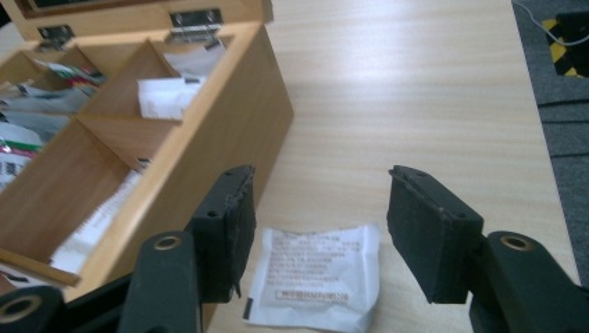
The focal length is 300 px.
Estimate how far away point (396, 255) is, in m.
0.154
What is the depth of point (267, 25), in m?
0.324
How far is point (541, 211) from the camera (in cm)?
14.9
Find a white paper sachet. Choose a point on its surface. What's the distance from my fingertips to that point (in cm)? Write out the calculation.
Where the fingertips would meet: pixel (317, 184), depth ≈ 11.2 cm
White paper sachet: pixel (316, 282), depth ≈ 15.1 cm
Ahead = object depth − fingertip depth = 15.1 − 11.2 = 3.9 cm
Right of the fingertips ≈ 0.2 cm
Down from the fingertips ≈ 5.2 cm
Total distance = √(ahead² + right² + down²) = √(3.9² + 0.2² + 5.2²) = 6.5 cm
